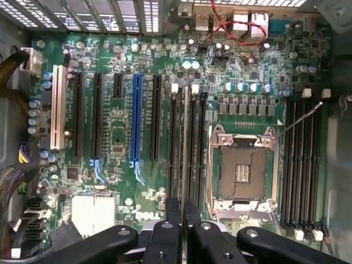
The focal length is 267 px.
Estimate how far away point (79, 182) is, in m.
0.282
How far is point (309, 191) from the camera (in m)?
0.286
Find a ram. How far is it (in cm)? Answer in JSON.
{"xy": [184, 140], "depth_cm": 28.0}
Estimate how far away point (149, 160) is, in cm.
28.3
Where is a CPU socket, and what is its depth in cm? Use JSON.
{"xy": [244, 171], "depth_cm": 28.4}
